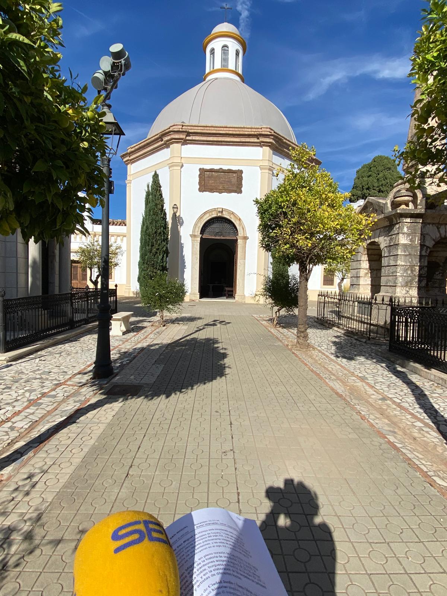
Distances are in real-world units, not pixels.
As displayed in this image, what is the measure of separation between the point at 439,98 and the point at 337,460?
14.0ft

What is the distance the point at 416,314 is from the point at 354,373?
2076 mm

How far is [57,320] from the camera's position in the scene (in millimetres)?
10023

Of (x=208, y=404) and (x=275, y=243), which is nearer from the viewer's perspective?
(x=208, y=404)

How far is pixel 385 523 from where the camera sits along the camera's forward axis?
262cm

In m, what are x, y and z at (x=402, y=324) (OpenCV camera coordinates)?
(4.23, 0.63, 8.00)

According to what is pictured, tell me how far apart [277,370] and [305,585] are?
489 centimetres

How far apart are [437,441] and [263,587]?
12.5ft

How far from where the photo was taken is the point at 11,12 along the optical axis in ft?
7.37

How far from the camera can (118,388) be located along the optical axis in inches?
217

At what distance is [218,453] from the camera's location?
11.7ft

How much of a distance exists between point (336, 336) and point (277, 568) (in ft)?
31.6

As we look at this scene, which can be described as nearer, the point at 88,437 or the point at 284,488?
the point at 284,488

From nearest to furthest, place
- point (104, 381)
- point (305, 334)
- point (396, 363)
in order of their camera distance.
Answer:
point (104, 381), point (396, 363), point (305, 334)

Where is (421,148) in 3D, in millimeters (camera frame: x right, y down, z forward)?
(2761, -2085, 4727)

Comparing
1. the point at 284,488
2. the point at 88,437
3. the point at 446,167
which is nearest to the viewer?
the point at 284,488

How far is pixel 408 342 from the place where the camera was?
25.3 ft

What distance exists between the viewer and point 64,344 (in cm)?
886

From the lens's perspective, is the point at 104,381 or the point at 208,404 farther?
the point at 104,381

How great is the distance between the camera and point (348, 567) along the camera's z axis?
221 cm

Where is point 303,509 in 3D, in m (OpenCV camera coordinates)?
(0.65, 1.71, 2.74)

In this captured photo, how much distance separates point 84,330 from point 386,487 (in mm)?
9633

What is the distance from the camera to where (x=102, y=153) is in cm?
320
